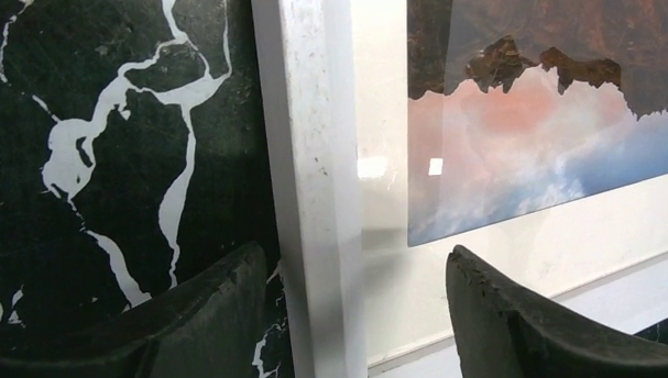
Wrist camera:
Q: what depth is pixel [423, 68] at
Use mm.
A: 148 mm
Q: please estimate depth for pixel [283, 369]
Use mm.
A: 170 mm
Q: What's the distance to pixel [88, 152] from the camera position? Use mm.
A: 124 mm
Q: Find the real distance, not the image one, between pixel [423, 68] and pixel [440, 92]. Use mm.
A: 11 mm
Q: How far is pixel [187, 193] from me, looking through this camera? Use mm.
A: 137 mm
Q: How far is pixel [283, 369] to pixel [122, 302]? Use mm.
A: 61 mm
